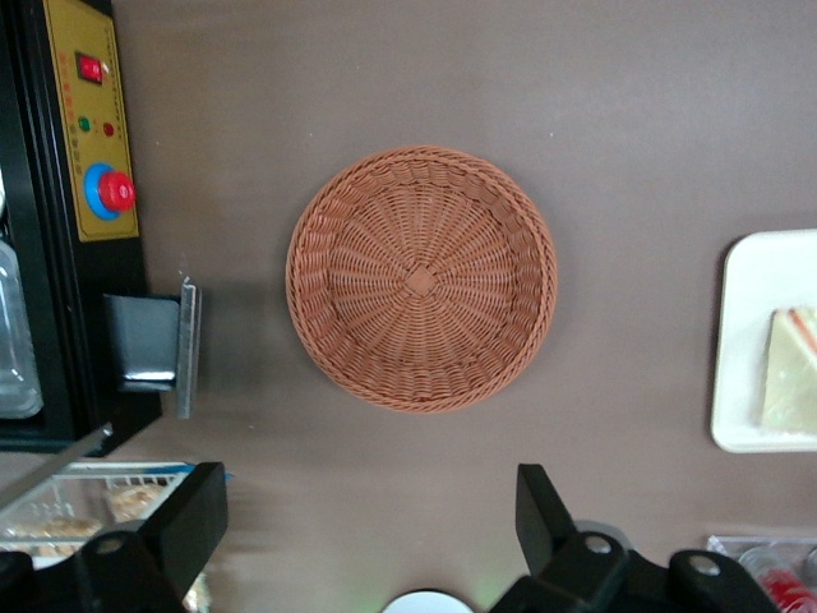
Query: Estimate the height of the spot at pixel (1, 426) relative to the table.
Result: Approx. 141 mm
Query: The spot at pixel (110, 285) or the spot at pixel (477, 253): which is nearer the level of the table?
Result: The spot at pixel (477, 253)
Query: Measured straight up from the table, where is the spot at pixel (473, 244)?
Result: Approx. 15 mm
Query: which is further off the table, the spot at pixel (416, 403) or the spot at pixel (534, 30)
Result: The spot at pixel (416, 403)
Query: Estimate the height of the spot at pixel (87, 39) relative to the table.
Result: Approx. 59 mm
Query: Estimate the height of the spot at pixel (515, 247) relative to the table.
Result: Approx. 22 mm
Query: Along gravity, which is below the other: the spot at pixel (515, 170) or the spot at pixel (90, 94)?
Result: The spot at pixel (515, 170)
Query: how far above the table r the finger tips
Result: Approx. 435 mm
